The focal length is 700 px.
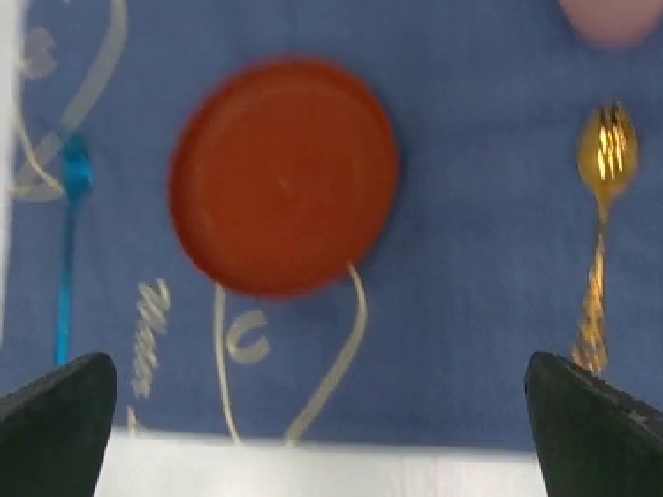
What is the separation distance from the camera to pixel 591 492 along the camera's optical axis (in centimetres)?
11.3

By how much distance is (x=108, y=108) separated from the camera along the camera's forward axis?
1.890ft

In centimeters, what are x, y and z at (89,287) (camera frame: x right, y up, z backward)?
(-19.5, -3.2, -55.8)

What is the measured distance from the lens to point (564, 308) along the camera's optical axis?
0.433m

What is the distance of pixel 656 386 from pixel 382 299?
0.179 meters

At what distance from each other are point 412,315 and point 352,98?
0.529 feet

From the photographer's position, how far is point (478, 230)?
0.459 meters

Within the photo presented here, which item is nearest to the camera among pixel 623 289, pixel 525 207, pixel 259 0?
pixel 623 289

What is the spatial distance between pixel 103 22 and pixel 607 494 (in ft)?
1.921

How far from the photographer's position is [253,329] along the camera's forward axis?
504 mm

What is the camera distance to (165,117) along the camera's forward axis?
0.556 meters

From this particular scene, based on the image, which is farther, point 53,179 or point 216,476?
point 53,179

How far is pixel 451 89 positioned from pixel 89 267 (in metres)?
0.316

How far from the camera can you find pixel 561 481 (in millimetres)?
128

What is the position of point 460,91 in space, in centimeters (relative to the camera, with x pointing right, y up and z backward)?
(8.8, 10.7, -47.6)

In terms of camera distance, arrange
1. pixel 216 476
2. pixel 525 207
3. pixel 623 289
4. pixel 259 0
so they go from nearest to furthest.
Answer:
pixel 623 289 → pixel 525 207 → pixel 216 476 → pixel 259 0

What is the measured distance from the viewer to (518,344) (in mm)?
440

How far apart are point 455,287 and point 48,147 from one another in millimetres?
367

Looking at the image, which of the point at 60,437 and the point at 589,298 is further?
the point at 589,298

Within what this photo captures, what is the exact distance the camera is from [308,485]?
0.476 m

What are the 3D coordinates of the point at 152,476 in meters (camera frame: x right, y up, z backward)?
(-0.135, -0.172, -0.518)

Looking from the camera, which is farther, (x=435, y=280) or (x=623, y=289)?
(x=435, y=280)

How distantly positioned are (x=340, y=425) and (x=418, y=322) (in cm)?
8.9
